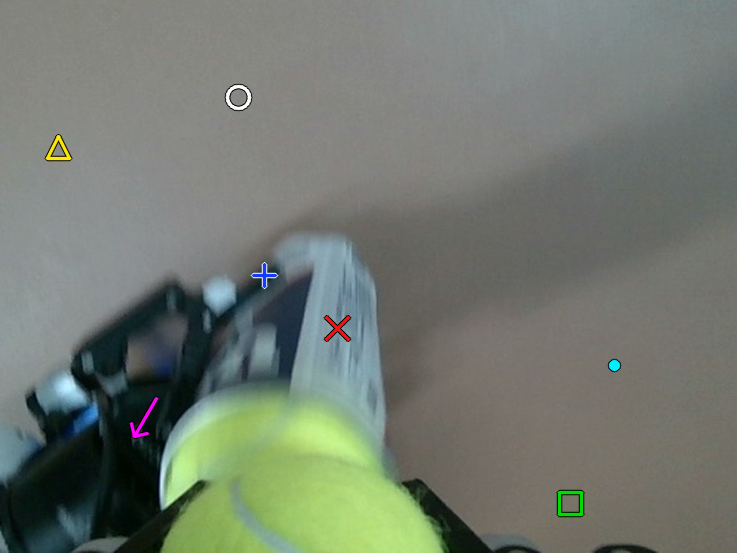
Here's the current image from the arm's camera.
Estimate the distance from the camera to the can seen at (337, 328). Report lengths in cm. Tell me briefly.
The depth is 20.9 cm.
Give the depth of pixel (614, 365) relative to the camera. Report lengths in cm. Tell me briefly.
Around 38.5 cm.
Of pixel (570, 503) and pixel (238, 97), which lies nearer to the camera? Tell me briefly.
Pixel (238, 97) is the nearer one.
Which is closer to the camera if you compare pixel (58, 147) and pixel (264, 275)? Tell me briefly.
Should be pixel (264, 275).
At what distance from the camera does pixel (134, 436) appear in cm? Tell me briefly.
I'd say 26.0 cm.
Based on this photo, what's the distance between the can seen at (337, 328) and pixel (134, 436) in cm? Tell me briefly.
Best guess: 12.3 cm.
